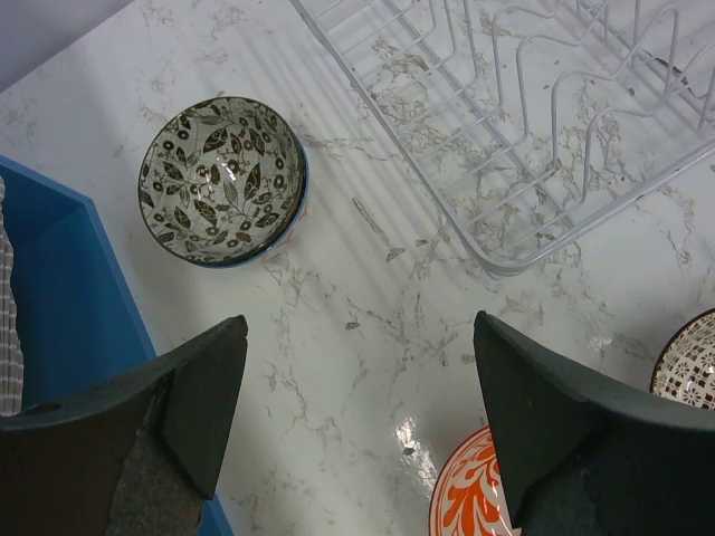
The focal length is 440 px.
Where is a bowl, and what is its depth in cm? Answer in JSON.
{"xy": [225, 170], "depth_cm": 34.0}
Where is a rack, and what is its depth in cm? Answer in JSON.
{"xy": [525, 168], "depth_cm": 32.3}
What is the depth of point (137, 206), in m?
0.39
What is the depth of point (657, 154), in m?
0.30
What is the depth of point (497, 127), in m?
0.34
